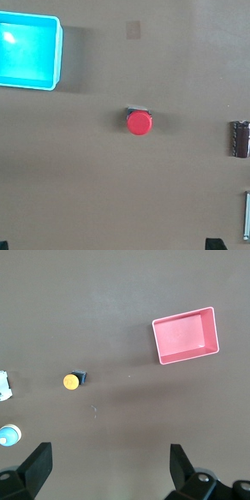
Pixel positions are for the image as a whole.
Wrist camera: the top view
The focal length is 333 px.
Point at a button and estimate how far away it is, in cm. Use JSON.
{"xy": [139, 122], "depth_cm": 51.5}
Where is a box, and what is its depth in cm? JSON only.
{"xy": [8, 47], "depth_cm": 56.2}
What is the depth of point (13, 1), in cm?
54.6
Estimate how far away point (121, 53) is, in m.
0.564
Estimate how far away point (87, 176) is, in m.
0.602
